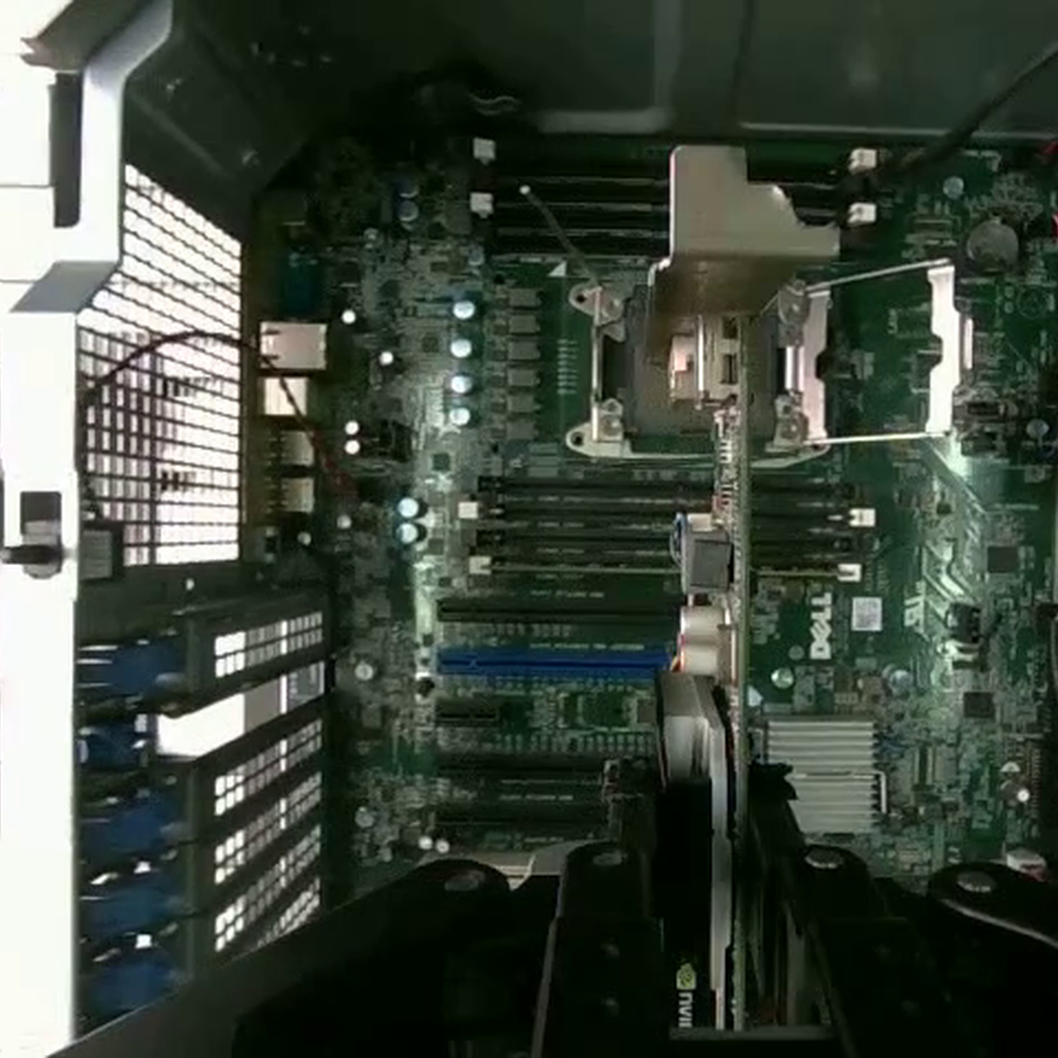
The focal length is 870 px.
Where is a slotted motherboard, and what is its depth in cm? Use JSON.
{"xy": [607, 472], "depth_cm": 33.9}
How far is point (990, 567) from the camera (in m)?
0.339
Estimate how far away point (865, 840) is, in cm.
34.0
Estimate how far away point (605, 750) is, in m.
0.341
